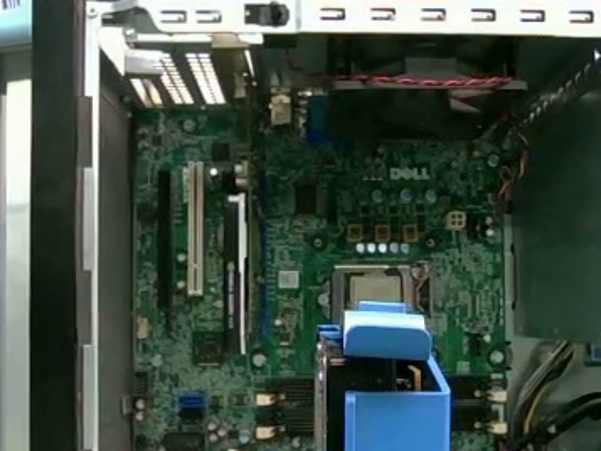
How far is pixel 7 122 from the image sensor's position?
1.539ft

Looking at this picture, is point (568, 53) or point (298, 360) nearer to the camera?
point (568, 53)

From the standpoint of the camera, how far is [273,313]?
43.3cm

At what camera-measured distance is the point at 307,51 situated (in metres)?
0.32

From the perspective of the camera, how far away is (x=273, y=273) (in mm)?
437

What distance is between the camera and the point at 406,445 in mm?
114

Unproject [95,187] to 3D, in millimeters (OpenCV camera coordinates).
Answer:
(-88, -16, 293)

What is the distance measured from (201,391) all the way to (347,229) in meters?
0.14

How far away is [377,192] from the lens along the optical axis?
43.8cm

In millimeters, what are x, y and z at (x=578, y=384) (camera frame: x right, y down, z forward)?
(189, 108, 435)

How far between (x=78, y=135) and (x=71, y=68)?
2.9 cm

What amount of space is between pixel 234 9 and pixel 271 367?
22.7 cm

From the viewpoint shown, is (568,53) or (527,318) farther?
(527,318)

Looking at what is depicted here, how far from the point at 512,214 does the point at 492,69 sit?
0.528 ft

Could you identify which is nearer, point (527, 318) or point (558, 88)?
point (558, 88)

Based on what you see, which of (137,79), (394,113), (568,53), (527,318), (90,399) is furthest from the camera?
(527,318)

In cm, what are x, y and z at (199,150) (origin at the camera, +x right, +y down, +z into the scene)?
(-6.6, -4.8, 44.8)

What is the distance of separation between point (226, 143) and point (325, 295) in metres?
0.12

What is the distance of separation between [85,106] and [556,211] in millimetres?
252

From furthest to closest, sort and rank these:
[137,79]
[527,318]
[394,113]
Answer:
[527,318] > [137,79] > [394,113]

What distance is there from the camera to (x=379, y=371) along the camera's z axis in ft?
0.41

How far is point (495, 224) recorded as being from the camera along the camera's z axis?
17.44 inches

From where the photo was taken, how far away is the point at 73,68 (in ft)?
0.96
